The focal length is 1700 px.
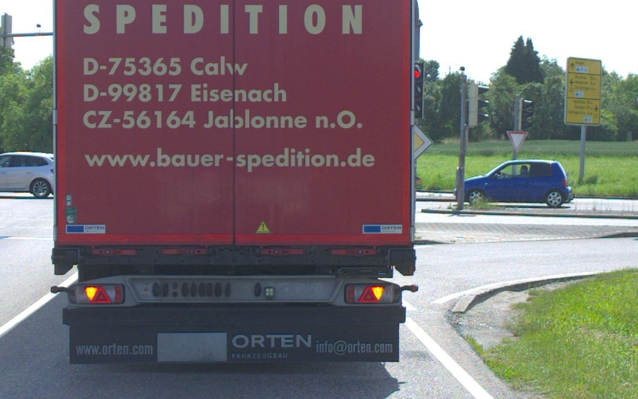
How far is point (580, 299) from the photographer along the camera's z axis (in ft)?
64.0

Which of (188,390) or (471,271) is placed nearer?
(188,390)

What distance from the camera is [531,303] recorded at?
1903cm

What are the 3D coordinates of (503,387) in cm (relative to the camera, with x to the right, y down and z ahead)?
(128, 130, 1191)

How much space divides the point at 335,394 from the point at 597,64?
179 feet

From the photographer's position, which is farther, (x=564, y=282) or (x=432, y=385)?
(x=564, y=282)

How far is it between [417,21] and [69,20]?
2416mm

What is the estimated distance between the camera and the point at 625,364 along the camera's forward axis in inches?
492

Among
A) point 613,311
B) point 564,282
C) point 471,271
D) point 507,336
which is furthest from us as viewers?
point 471,271

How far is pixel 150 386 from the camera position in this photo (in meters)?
11.6

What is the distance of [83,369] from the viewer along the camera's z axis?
1214 cm

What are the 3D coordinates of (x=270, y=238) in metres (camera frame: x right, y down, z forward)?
(-0.34, 0.27, 11.93)

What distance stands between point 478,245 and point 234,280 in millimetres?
16434

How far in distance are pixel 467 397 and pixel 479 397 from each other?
17 cm

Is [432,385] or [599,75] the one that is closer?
[432,385]

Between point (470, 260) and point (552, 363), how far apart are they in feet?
43.1

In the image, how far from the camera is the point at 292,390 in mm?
11579

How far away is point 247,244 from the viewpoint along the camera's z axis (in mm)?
11908

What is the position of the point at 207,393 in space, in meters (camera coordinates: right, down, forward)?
(-0.75, 1.29, 11.43)

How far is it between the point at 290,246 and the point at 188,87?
1308mm

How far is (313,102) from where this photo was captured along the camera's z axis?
1190 cm

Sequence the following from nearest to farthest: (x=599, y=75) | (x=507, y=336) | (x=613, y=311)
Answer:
(x=507, y=336) → (x=613, y=311) → (x=599, y=75)

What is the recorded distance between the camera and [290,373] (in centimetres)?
1233
